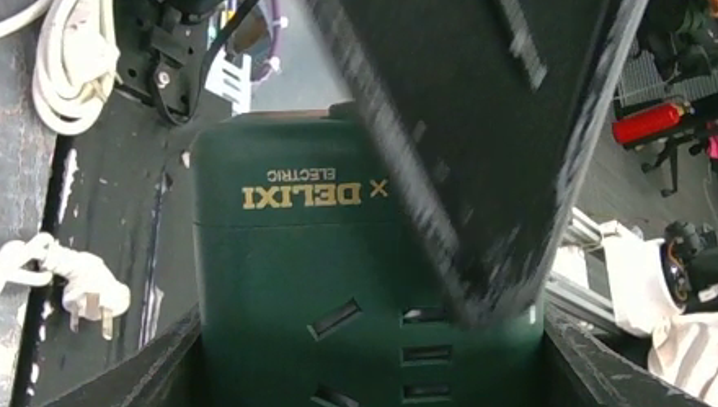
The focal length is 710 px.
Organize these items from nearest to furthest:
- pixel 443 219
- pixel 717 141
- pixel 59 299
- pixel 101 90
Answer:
pixel 443 219 < pixel 59 299 < pixel 101 90 < pixel 717 141

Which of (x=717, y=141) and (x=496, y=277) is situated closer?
(x=496, y=277)

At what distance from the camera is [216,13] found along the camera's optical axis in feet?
1.70

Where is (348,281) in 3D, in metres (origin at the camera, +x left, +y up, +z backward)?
(0.002, -0.012, -0.108)

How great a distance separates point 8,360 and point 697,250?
985 millimetres

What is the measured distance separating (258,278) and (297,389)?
19mm

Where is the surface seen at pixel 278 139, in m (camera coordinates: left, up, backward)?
(0.012, 0.009, -0.105)

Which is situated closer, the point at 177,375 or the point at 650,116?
the point at 177,375

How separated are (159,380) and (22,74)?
361 mm

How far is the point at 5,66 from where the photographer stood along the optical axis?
39.6cm

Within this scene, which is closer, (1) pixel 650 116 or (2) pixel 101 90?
(2) pixel 101 90

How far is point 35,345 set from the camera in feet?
1.20

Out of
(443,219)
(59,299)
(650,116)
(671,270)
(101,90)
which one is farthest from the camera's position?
(650,116)

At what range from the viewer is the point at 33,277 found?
14.20 inches

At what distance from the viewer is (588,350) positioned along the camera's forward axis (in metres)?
0.10

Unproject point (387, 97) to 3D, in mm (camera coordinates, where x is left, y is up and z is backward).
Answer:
(-4, 14, -93)

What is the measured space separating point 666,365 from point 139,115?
0.73 metres

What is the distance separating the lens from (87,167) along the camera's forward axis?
417mm

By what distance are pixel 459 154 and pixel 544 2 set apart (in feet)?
0.07

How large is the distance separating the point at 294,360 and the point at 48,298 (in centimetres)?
30.9

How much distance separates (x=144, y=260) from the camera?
0.43m

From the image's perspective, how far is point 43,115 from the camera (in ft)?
1.30

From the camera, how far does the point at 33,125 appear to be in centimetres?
39.8
